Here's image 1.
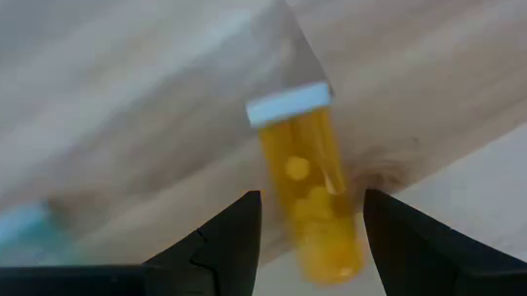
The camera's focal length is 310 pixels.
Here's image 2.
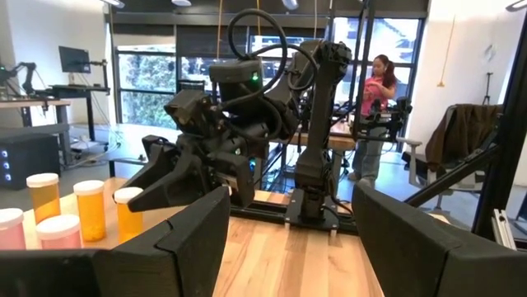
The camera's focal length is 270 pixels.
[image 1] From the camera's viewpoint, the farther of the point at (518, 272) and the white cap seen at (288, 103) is the white cap seen at (288, 103).
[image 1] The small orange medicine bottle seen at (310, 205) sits 11.2 cm from the camera.
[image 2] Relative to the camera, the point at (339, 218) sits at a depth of 64.7 cm.
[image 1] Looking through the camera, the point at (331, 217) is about 11.2 cm away.
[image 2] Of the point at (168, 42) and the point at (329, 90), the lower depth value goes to the point at (329, 90).
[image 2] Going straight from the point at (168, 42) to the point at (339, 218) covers 473.0 cm.
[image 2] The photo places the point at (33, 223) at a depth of 31.0 cm.
